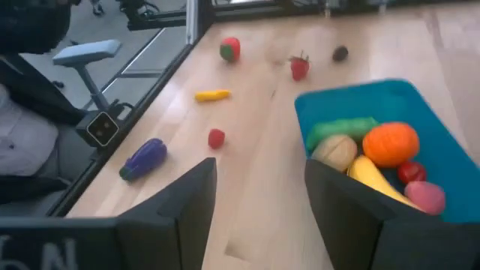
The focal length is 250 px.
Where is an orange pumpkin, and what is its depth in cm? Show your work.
Position in the image: (391, 141)
Edge pixels: (381, 124), (401, 164)
Span in the image = √((401 − 381)² + (164 − 124)²) = 45 px
Actual span ≈ 4.6 cm
Depth = focal length × actual span ÷ span in the image = 250 × 4.6 ÷ 45 = 25.6 cm
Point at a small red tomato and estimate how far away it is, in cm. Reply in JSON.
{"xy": [412, 172], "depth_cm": 25.0}
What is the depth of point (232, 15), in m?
0.656
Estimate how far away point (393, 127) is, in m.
0.257
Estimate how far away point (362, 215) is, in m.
0.068
